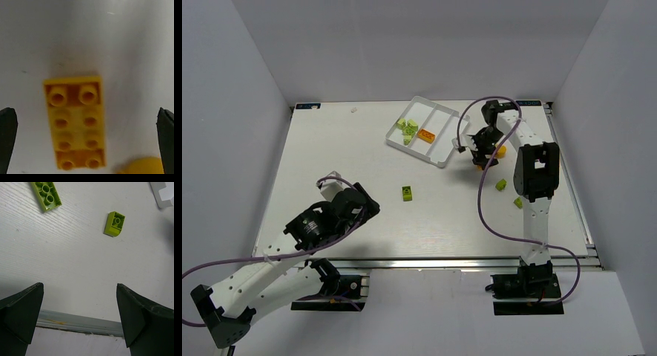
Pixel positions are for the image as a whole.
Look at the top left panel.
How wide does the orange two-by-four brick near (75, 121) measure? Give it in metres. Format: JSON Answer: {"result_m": 0.030}
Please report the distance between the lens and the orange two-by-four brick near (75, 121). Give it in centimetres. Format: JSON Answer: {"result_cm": 16.2}
